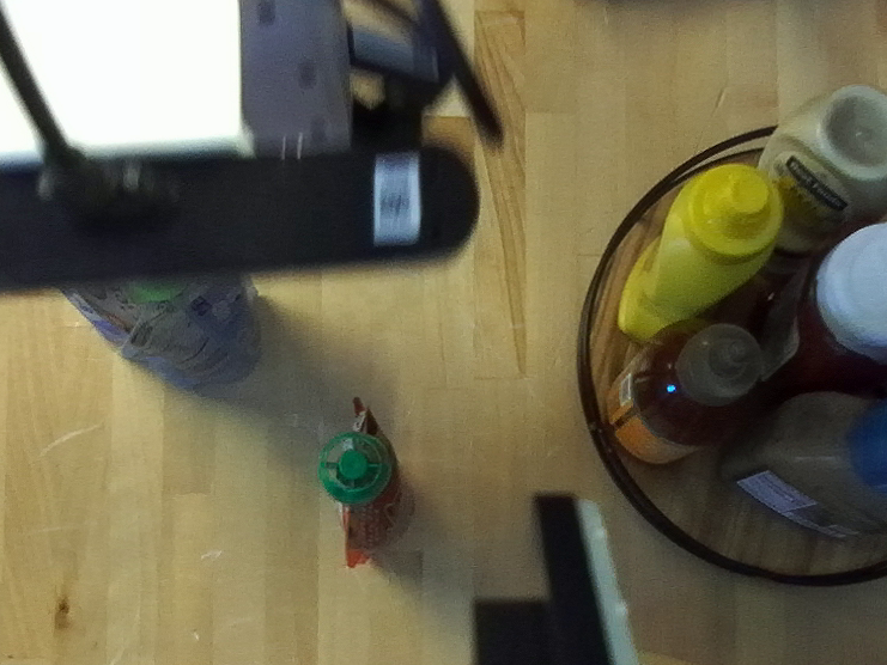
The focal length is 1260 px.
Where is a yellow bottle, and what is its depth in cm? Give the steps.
Position in the image: (722, 220)
Edges: (660, 233), (742, 283)
Size in pixels = √((742 − 660)² + (283 − 233)²) = 96 px
Physical size ≈ 4.1 cm
Depth = focal length × physical size / size in pixels = 1260 × 4.1 / 96 = 53.8 cm
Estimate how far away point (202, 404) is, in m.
0.685
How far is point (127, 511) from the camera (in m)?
0.680
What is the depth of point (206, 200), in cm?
31.4
